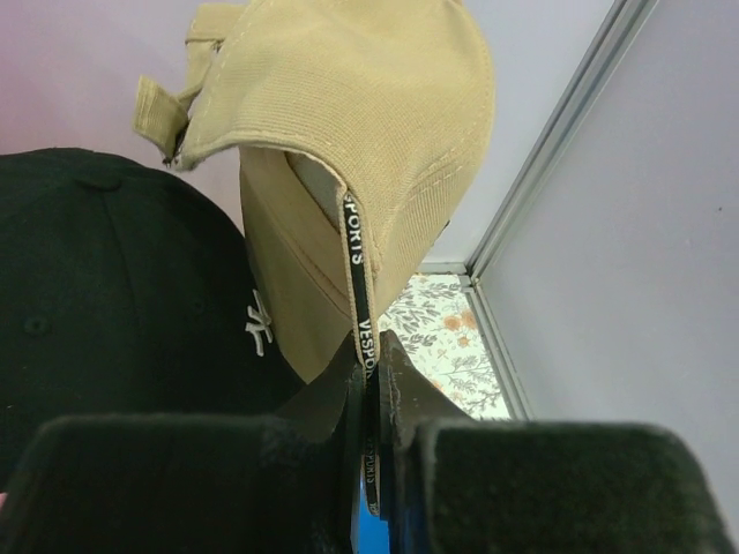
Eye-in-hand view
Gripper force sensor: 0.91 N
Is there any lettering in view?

Yes, there is lettering in the photo.

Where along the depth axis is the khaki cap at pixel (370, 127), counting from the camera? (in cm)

10.6 cm

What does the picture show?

A dark gripper is at a tan cap with a lettered strip along its edge, beside a black cap, with pale walls and a floral-patterned surface behind.

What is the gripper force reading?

The gripper force reading is 0.91 N.

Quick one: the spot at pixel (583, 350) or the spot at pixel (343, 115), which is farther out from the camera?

the spot at pixel (583, 350)

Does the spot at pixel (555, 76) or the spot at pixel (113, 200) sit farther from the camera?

the spot at pixel (555, 76)

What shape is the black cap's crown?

It is rounded, like a dome.

